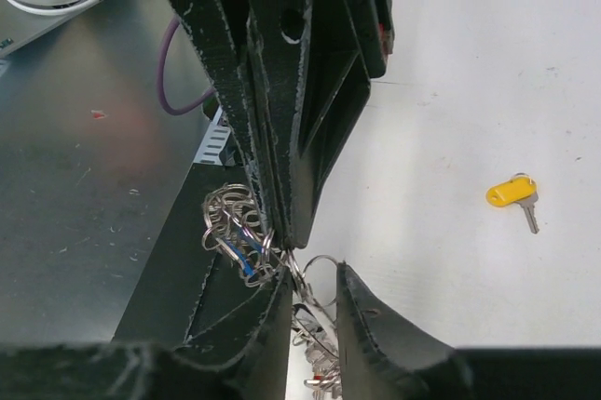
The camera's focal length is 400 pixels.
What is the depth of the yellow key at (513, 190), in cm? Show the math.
Actual size ≈ 4.8 cm
Endpoints: (488, 202), (533, 181)
Size in the image = √((533 − 488)² + (202 − 181)²) = 50 px
Depth = focal length × actual size / size in the image = 400 × 4.8 / 50 = 38.4 cm
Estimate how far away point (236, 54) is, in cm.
13.1
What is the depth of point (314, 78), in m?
0.154
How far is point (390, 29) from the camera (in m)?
0.168
